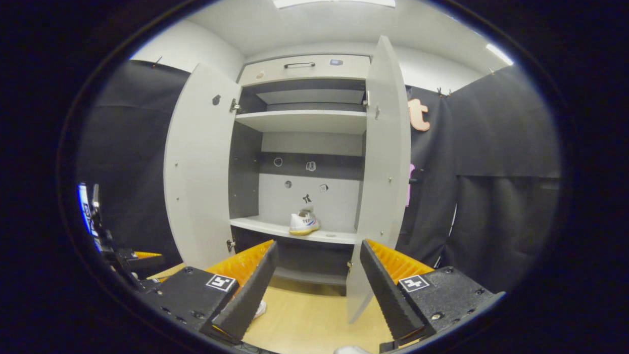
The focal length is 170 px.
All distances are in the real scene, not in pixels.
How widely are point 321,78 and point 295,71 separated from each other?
0.10m

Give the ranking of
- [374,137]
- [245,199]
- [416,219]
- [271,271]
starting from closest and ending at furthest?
[271,271] → [374,137] → [245,199] → [416,219]

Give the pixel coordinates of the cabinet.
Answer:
(306, 146)

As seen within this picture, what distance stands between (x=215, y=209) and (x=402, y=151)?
0.55 metres

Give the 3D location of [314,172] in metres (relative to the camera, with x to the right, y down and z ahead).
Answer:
(0.000, -0.026, 0.760)

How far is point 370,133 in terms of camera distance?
0.41 m

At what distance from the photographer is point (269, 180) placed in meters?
0.80

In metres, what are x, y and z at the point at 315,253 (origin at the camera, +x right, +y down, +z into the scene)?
(0.003, 0.405, 0.684)

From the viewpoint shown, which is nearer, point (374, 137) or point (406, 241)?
point (374, 137)

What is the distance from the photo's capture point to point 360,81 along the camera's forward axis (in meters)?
0.46

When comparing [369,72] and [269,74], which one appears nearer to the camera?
[369,72]

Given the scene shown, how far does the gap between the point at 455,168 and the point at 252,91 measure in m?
1.37

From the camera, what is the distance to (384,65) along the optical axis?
0.23 meters

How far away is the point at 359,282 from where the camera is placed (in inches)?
11.85

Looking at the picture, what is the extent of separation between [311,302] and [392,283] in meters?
0.60

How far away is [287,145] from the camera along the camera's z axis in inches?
30.66

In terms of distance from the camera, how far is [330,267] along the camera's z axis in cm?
56.4

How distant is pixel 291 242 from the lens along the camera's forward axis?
75.8 centimetres
